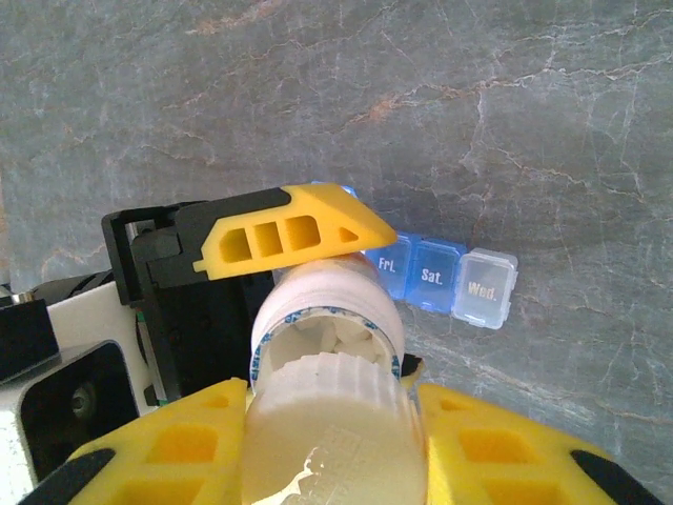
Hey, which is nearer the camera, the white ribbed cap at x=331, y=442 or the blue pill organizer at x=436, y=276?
the white ribbed cap
